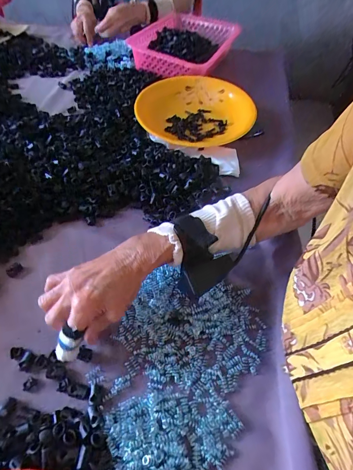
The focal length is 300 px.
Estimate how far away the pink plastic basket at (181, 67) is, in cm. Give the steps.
Opposite edges: (126, 38), (236, 38)
Actual span ~ 29.4 cm
Span in pixels = 236 - 126 = 110 px
Distance from the camera = focal length * actual span / span in pixels = 300 * 29.4 / 110 = 80.2 cm
